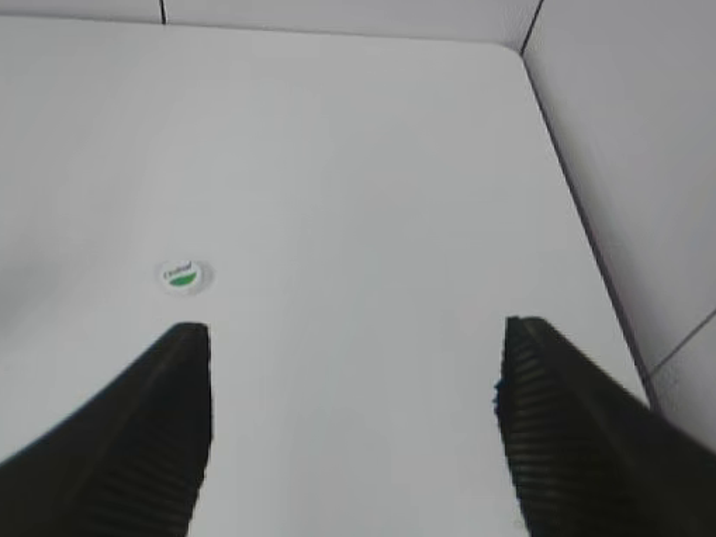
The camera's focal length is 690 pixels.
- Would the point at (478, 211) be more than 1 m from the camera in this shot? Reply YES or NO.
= NO
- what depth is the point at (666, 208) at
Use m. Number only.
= 0.54
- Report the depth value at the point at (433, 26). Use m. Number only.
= 0.77
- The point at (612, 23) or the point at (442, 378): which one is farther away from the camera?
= point at (612, 23)
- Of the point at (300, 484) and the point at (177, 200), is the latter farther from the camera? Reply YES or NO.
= YES
